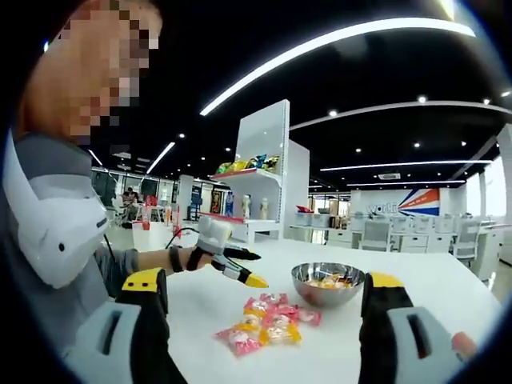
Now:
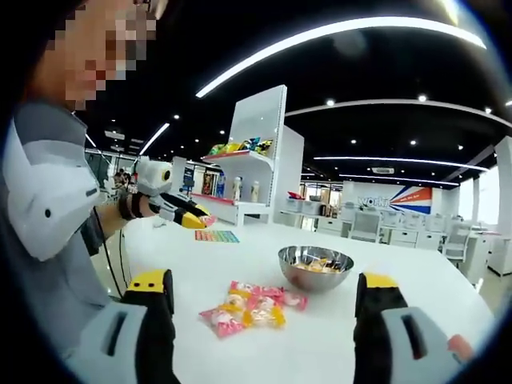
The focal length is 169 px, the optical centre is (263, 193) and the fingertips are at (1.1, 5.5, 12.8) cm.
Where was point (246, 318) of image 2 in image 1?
[263, 337]
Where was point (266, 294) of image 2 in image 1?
[280, 312]
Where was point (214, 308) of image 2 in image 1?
[230, 328]
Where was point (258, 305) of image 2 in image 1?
[273, 323]
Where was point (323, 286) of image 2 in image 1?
[336, 301]
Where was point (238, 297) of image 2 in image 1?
[253, 316]
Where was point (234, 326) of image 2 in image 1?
[251, 345]
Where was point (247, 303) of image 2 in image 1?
[263, 322]
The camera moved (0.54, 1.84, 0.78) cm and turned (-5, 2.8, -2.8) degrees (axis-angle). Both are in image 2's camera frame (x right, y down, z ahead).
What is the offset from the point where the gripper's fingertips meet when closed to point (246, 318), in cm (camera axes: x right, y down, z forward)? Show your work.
Same point in image 1: (263, 337)
Lens distortion: too large to triangulate
Depth by eye ≈ 23.9 cm
Right of the camera ≈ -2.9 cm
Down from the camera ≈ 22.5 cm
Offset = (right, down, depth) − fingertips = (-2.9, 22.5, 23.9) − (1.1, 5.5, 12.8) = (-4.0, 17.0, 11.1) cm
Between the fingers? no
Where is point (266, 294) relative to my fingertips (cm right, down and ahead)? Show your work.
Same point in image 1: (280, 312)
Lens distortion: too large to triangulate
Depth by eye ≈ 31.3 cm
Right of the camera ≈ 0.6 cm
Down from the camera ≈ 21.7 cm
Offset = (right, down, depth) − fingertips = (0.6, 21.7, 31.3) − (1.1, 5.5, 12.8) = (-0.5, 16.2, 18.5) cm
Between the fingers? no
